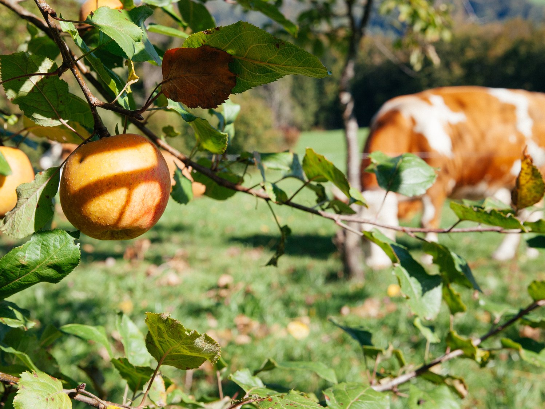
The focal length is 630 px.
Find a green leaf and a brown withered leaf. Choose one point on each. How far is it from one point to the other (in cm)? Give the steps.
Green leaf: pixel (257, 54), depth ≈ 39.6 cm
Brown withered leaf: pixel (197, 76), depth ≈ 41.1 cm
Difference across the image ≈ 4.0 cm
Depth difference = 41.1 − 39.6 = 1.5 cm
Distance = √(difference across the image² + depth difference²) = √(4.0² + 1.5²) = 4.3 cm
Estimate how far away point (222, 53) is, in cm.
40.4
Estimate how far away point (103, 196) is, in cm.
41.8
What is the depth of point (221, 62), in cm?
40.7
